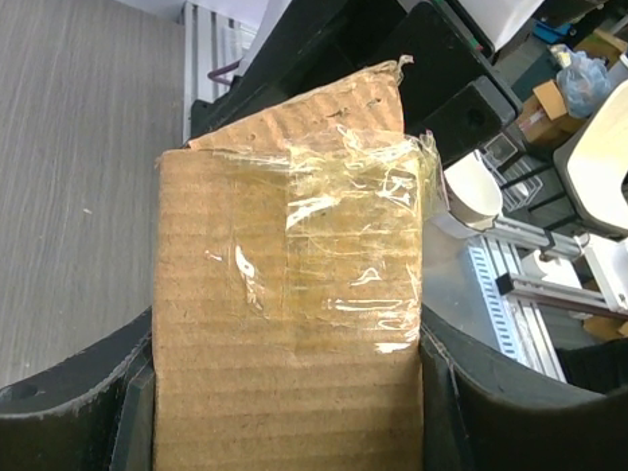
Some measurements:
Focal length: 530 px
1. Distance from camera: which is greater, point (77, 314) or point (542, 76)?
Point (542, 76).
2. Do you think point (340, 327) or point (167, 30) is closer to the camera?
Point (340, 327).
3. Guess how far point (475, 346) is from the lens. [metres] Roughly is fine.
0.09 meters.
